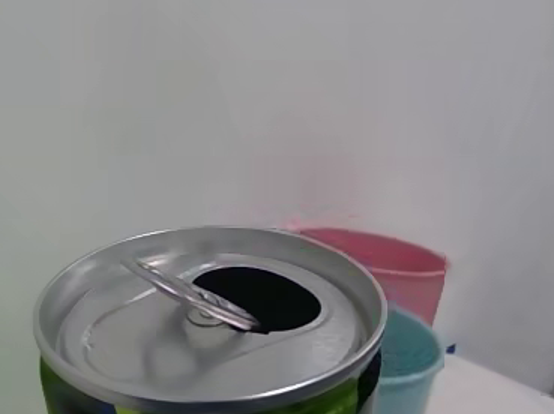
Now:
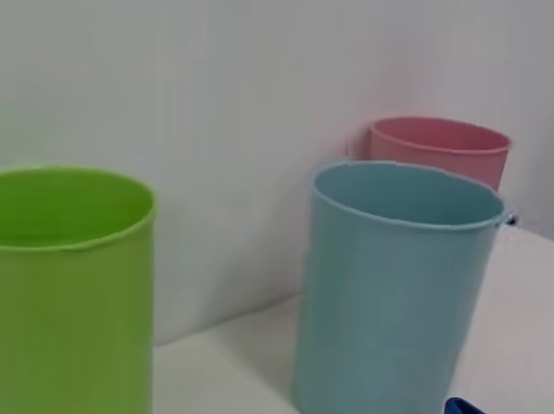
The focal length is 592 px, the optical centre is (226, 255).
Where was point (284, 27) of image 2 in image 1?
[186, 109]
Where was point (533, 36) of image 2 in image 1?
[474, 154]
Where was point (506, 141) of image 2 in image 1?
[443, 263]
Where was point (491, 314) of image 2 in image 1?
out of view
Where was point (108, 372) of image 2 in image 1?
out of view
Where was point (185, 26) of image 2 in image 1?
[51, 90]
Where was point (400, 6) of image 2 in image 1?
[328, 103]
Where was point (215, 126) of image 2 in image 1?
[89, 219]
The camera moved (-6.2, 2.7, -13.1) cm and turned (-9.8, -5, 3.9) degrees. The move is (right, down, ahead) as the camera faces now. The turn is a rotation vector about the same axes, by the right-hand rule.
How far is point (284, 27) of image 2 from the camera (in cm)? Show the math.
In image 1: (186, 109)
Lens distortion: small
Without the rotation = (186, 109) rotated by (9.8, 5, -3.9) degrees = (223, -2)
Parallax in x = 223 - 284 = -61 px
Pixels from centre = 223 - 226 = -3 px
Depth = (focal length * move right - pixels from centre * move ahead) / parallax = (592 * (-6.2) - (-3) * (-13.1)) / (-61) = (-3670.4 - 39.3) / (-61) = -3709.7 / (-61) = 60.8 cm
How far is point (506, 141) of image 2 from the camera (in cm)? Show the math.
In image 1: (443, 263)
Lens distortion: small
Without the rotation = (443, 263) rotated by (9.8, 5, -3.9) degrees = (504, 142)
Parallax in x = 504 - 506 = -2 px, too small to triangulate
Depth: about 71.2 cm
